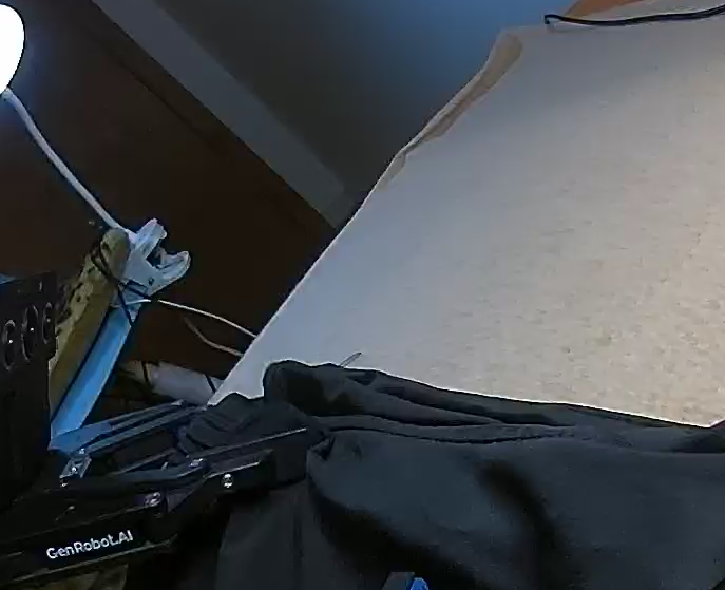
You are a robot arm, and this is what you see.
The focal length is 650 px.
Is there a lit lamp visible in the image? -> Yes, there is.
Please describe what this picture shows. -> A black gripper is at a bunched piece of dark cloth beside a broad pale surface, with a bright light, a white clamp and some cables on the left.
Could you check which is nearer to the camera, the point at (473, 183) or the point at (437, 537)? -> The point at (437, 537).
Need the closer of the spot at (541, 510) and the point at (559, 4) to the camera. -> The spot at (541, 510).
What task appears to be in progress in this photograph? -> The gripper appears to be handling a piece of dark fabric.
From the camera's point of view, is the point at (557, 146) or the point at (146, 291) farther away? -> The point at (146, 291).
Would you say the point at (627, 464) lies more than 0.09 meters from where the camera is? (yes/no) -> Yes.
